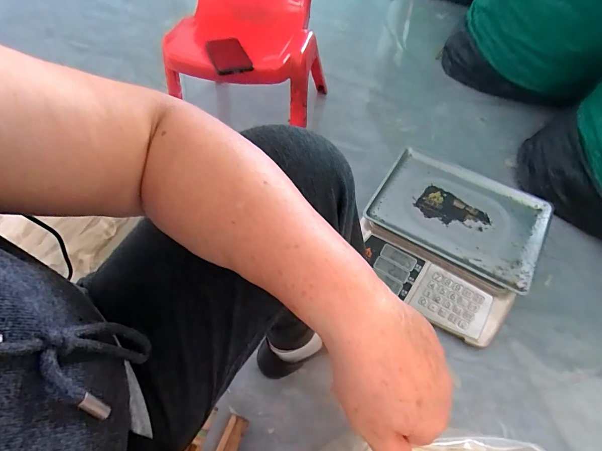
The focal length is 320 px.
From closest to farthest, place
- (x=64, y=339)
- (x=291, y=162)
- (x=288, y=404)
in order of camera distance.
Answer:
1. (x=64, y=339)
2. (x=291, y=162)
3. (x=288, y=404)

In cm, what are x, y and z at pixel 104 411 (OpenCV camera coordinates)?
(-10.2, 9.6, 16.7)

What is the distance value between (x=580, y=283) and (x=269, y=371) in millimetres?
711

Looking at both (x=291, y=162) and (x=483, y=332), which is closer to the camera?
(x=291, y=162)

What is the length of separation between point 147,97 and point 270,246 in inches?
5.91

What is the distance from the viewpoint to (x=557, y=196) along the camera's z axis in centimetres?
75.4

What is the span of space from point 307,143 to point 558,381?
695 mm

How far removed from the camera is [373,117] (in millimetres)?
993

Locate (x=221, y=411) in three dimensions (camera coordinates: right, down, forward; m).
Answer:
(-0.149, 0.348, 0.601)

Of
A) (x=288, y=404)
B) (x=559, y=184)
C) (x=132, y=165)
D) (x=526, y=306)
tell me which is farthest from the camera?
(x=559, y=184)

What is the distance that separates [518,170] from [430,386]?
85.7 centimetres

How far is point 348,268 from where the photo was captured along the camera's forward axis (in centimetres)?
18.7

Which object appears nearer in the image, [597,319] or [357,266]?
[357,266]

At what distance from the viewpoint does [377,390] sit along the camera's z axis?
17.6 centimetres

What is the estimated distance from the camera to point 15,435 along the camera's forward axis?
0.139 metres

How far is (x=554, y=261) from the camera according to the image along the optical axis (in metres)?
0.748

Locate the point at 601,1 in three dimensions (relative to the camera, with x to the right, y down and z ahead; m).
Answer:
(0.696, -0.519, 0.747)

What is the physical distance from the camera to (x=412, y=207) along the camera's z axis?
704mm

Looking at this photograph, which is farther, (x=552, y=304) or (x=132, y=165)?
(x=552, y=304)

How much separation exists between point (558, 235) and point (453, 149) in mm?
333

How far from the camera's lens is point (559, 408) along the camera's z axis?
1.967ft

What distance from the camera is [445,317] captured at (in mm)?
647

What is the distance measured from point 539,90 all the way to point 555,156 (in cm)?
30.5
